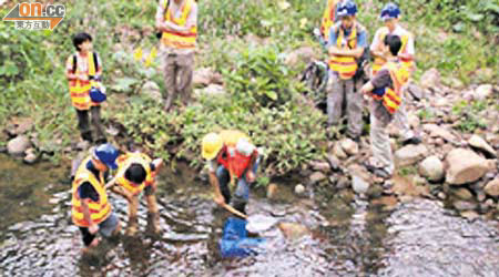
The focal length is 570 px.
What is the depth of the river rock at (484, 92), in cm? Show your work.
Endpoints: (473, 91), (492, 91)
Actual span ≈ 29.5 cm
Span in the image = 492 - 473 = 19 px
Distance = focal length * actual span / span in the image = 570 * 29.5 / 19 = 885.0 cm
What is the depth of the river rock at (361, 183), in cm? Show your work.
Endpoints: (357, 175), (357, 193)
Actual span ≈ 22.8 cm
Span in the image = 193 - 175 = 18 px
Distance = focal length * actual span / span in the image = 570 * 22.8 / 18 = 722.0 cm
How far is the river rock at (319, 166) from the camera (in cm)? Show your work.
Endpoints: (309, 164), (330, 167)
Actual span ≈ 28.3 cm
Span in the image = sqrt((330 - 309)^2 + (167 - 164)^2) = 21 px
Distance = focal length * actual span / span in the image = 570 * 28.3 / 21 = 768.1 cm
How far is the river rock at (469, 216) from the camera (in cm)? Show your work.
Endpoints: (460, 215), (479, 215)
Actual span ≈ 23.1 cm
Span in the image = 479 - 460 = 19 px
Distance = focal length * actual span / span in the image = 570 * 23.1 / 19 = 693.0 cm
